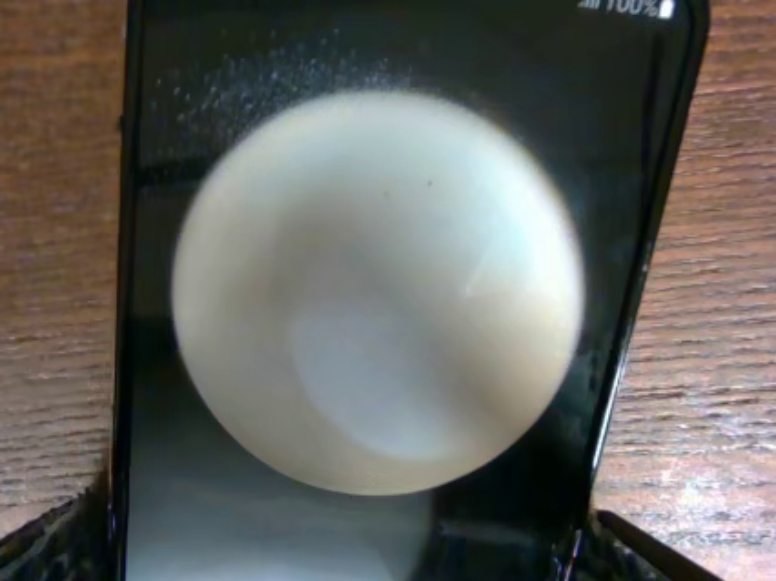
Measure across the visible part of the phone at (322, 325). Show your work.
Physical span ≈ 7.6 cm
Endpoints: (119, 323), (631, 330)
Apparent span = √((631 − 119)² + (330 − 323)²) = 512 px
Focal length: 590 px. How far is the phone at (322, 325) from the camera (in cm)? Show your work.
Distance from the camera = focal length × physical span / apparent span = 590 × 7.6 / 512 = 8.8 cm
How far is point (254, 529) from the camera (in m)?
0.095
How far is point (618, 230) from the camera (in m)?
0.085
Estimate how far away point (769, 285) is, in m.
0.087
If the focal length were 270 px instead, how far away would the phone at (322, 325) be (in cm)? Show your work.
Distance from the camera = focal length × physical span / apparent span = 270 × 7.6 / 512 = 4.0 cm
